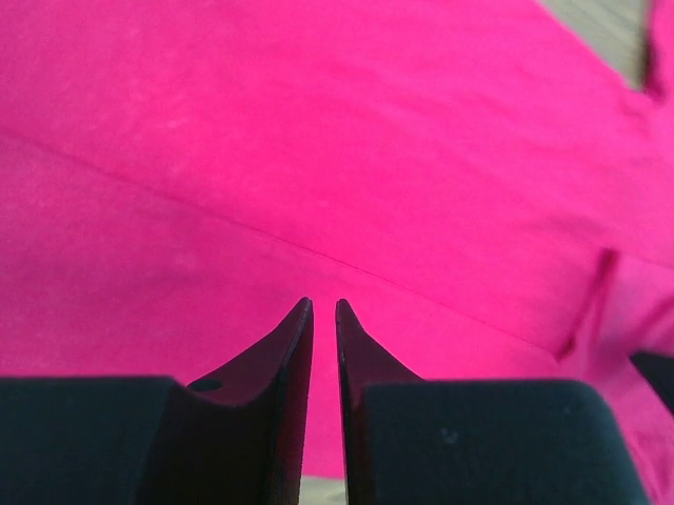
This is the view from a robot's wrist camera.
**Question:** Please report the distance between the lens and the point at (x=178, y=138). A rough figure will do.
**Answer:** 0.19 m

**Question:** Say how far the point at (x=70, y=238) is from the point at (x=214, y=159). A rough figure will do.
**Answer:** 0.07 m

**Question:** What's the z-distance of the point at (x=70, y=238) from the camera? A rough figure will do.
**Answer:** 0.18 m

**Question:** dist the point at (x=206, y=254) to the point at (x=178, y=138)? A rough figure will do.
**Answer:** 0.06 m

